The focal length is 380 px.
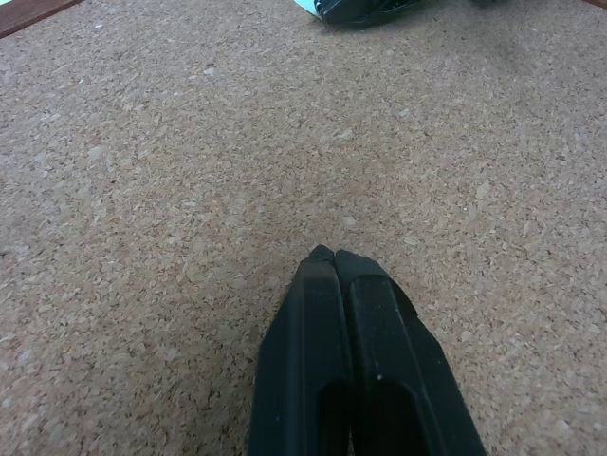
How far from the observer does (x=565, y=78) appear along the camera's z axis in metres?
0.150

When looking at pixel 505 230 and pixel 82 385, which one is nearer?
pixel 82 385

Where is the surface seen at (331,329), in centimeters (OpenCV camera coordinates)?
(0.5, 1.7, 6.4)

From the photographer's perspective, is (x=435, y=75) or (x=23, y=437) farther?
(x=435, y=75)

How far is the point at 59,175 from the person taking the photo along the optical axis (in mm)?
117

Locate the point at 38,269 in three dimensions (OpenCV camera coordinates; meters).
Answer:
(-0.072, 0.010, 0.101)

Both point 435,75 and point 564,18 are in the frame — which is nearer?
point 435,75

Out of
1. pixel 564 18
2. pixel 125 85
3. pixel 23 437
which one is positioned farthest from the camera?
pixel 564 18

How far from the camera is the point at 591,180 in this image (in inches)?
4.87

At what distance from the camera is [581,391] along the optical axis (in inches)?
3.55

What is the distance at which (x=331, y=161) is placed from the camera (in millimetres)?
123

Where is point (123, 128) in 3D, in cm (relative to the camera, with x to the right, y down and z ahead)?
(-6.2, -3.5, 12.7)

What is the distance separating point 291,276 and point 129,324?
4.3 cm

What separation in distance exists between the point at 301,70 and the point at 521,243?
10.0 centimetres

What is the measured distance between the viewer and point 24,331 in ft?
0.303

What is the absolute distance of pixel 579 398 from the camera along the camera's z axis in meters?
0.089

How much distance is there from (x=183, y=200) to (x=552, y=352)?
0.109 metres

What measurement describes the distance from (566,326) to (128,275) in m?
0.118

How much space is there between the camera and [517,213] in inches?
4.55

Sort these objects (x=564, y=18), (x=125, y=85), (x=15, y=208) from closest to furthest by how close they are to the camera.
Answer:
(x=15, y=208) → (x=125, y=85) → (x=564, y=18)

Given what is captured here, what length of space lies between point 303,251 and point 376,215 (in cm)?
2.5

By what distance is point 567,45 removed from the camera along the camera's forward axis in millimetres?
161
